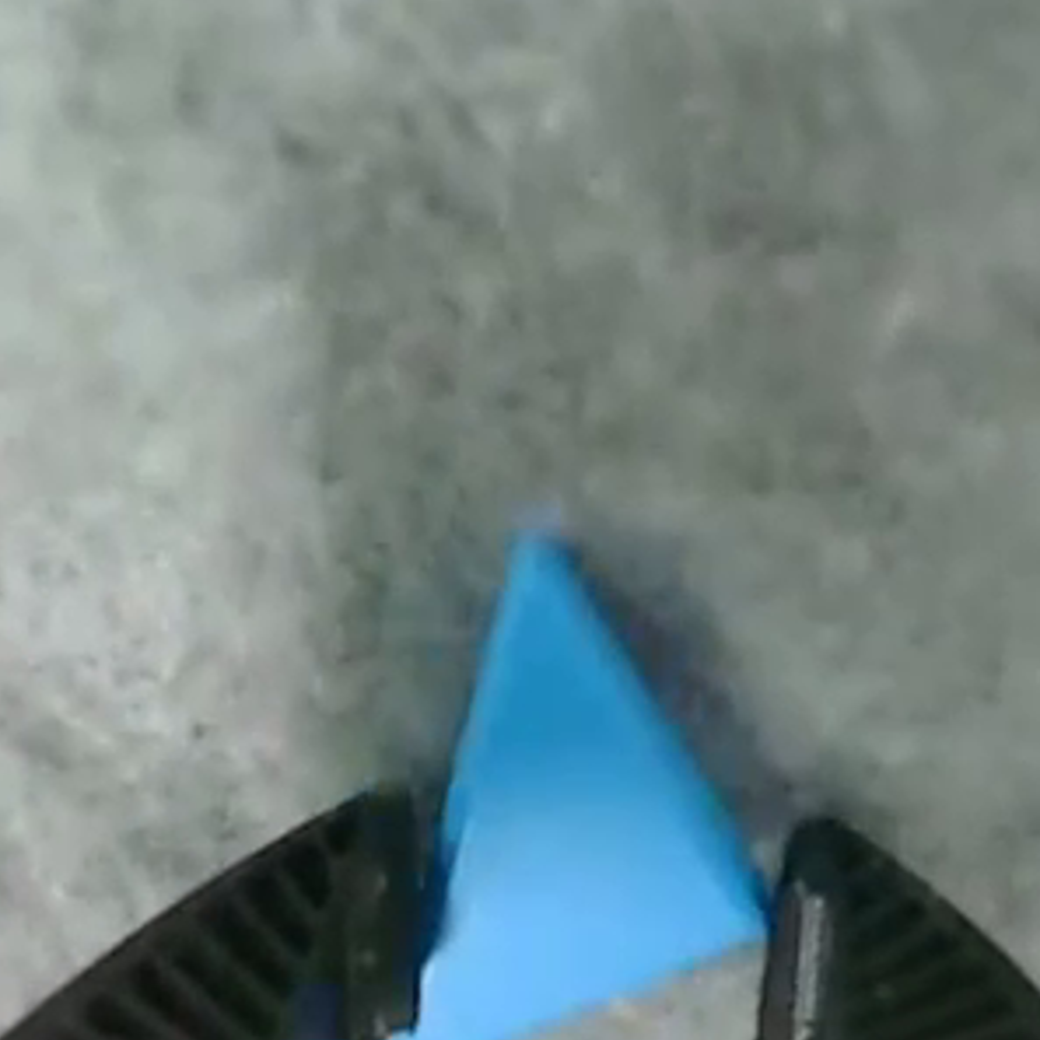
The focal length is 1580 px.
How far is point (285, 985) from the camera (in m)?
0.101
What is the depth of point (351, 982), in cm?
10.9
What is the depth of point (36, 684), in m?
0.115
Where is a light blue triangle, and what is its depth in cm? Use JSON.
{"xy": [600, 873], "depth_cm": 11.1}
